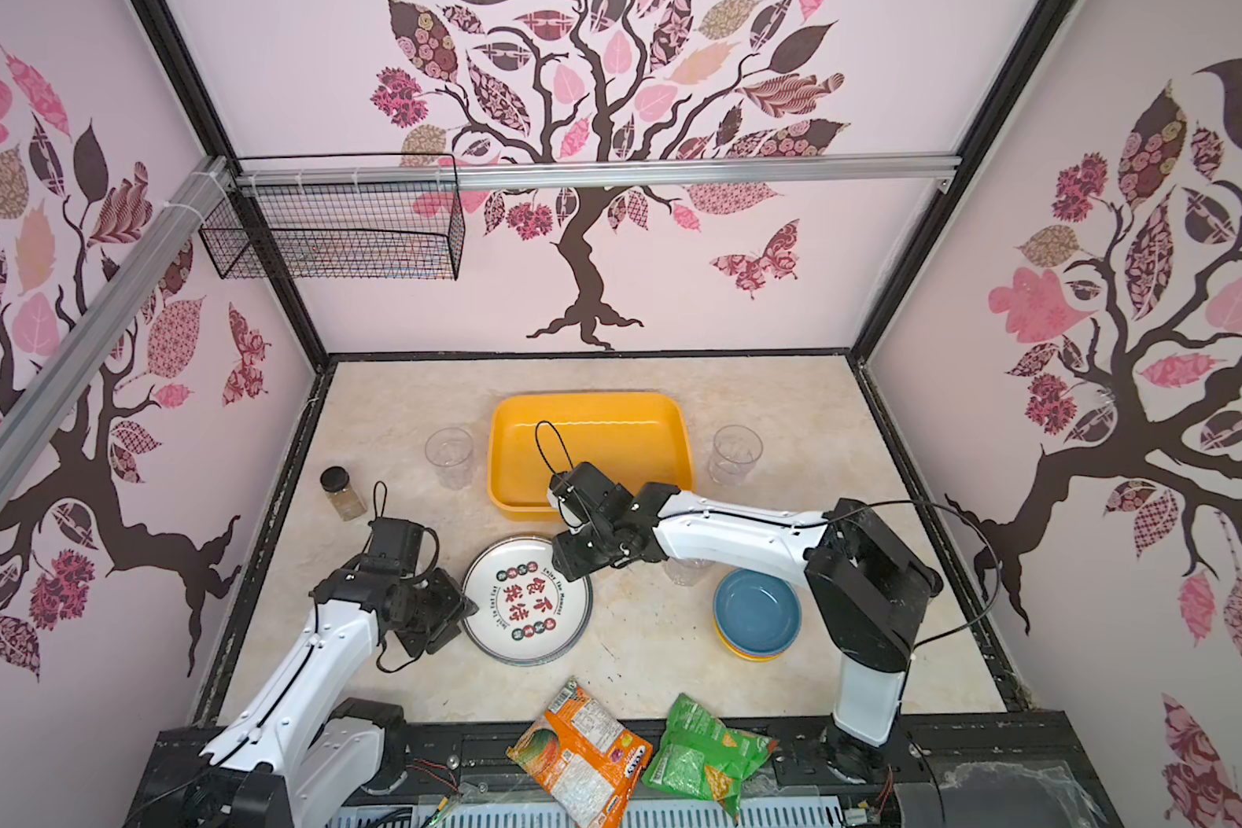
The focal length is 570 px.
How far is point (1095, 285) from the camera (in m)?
0.73
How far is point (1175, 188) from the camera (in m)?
0.63
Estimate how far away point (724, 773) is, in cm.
69.6
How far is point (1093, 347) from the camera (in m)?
0.73
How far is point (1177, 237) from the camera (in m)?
0.63
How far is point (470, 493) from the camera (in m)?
1.02
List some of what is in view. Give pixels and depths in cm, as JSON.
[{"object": "orange snack bag", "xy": [585, 758], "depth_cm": 73.6}, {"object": "yellow bowl under blue", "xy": [748, 657], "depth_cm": 78.7}, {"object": "green snack bag", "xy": [699, 756], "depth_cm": 71.0}, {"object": "clear cup near bowls", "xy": [686, 572], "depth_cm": 88.9}, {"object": "black wire basket", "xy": [385, 233], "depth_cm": 81.2}, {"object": "aluminium rail bar", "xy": [200, 196], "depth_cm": 82.9}]
